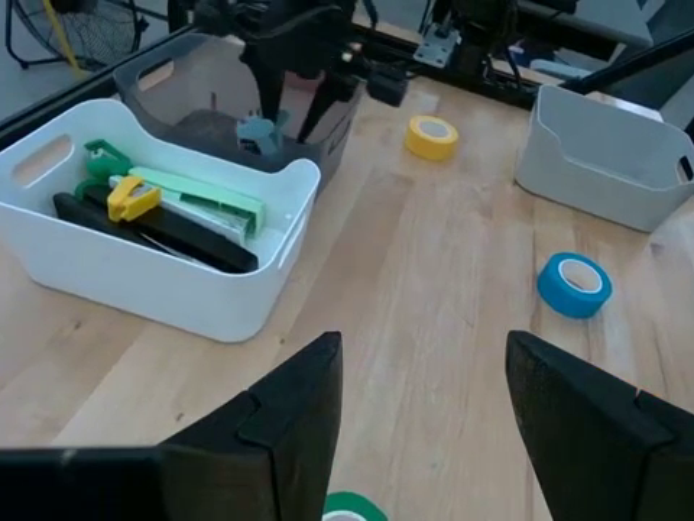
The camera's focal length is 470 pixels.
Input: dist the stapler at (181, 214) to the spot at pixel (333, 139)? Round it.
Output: 6 inches
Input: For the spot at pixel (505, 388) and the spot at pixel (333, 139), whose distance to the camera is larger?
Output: the spot at pixel (333, 139)
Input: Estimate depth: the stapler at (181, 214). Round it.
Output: 15 inches
